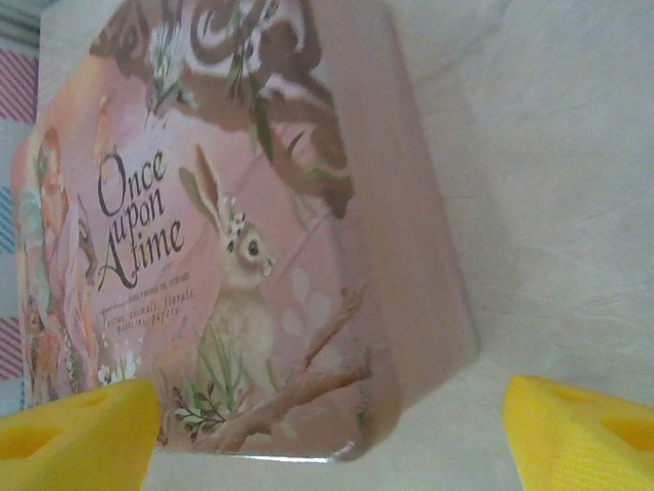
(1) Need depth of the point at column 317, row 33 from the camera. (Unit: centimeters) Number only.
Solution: 11.4
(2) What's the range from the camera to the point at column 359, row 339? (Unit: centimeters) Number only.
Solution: 10.1
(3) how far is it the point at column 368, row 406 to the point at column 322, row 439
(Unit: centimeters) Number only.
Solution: 1.4
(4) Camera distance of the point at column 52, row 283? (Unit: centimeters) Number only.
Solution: 21.2
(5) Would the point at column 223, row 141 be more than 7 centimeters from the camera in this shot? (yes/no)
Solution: Yes
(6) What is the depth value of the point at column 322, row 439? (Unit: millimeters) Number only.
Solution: 100
